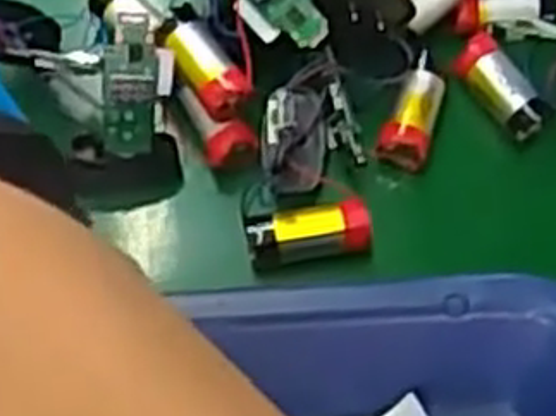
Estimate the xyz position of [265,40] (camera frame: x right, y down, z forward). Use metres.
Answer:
(-0.003, -0.049, 0.366)

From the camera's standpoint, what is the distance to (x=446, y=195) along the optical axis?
1.302 ft

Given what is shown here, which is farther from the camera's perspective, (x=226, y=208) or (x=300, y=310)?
(x=226, y=208)

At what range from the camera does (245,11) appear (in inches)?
14.39

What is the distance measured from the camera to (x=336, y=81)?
1.242 ft

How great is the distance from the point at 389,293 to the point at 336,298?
0.048 ft

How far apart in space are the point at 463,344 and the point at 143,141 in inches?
4.51

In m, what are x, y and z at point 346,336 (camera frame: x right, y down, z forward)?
(0.019, 0.036, 0.340)

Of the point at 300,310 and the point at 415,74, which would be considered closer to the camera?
the point at 300,310

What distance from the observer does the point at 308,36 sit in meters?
0.364

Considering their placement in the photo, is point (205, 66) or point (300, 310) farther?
point (205, 66)

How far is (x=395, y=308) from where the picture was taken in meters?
0.336

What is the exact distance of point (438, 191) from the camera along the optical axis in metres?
0.397

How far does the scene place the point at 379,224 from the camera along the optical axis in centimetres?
39.7

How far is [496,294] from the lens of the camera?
0.335 metres

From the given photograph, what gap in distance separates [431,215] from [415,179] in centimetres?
1.3

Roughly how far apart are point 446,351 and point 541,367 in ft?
0.089

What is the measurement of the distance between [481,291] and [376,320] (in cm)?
3.0

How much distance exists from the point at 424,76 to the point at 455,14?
0.090 ft

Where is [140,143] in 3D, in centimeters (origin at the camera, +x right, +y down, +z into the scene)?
(-4.1, -1.9, 37.4)

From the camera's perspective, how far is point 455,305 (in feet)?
1.096
